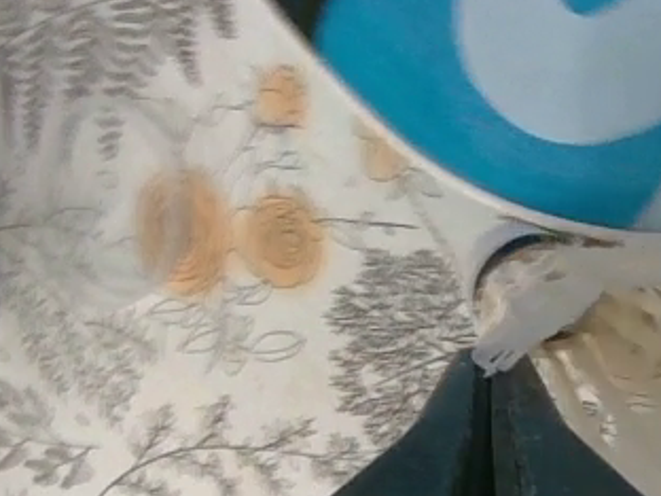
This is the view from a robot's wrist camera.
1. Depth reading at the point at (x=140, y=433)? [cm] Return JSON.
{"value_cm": 31.1}
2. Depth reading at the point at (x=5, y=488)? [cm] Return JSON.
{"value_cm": 36.3}
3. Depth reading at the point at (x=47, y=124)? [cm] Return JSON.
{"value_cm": 32.6}
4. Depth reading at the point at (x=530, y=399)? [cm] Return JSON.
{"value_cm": 11.5}
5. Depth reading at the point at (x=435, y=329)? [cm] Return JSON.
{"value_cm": 23.4}
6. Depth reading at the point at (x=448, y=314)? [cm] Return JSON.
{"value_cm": 23.1}
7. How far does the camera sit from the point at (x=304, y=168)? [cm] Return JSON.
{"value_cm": 25.7}
